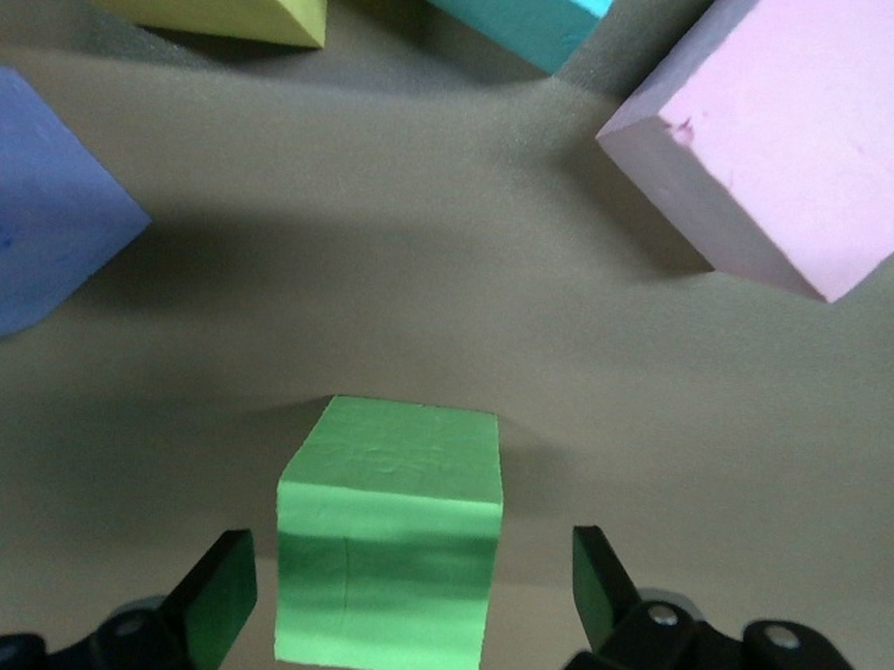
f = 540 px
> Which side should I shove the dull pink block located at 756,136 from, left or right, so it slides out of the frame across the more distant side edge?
right
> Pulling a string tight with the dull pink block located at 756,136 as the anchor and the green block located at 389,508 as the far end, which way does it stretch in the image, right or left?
left
